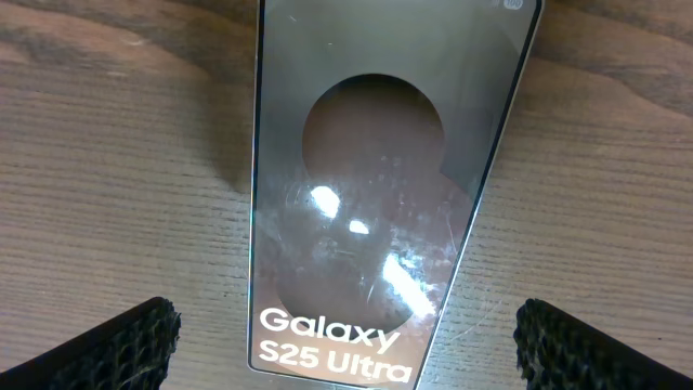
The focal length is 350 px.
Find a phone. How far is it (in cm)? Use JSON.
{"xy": [388, 77], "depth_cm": 10.2}
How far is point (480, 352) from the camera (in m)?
0.159
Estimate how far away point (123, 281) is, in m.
0.149
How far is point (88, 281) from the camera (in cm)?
15.0
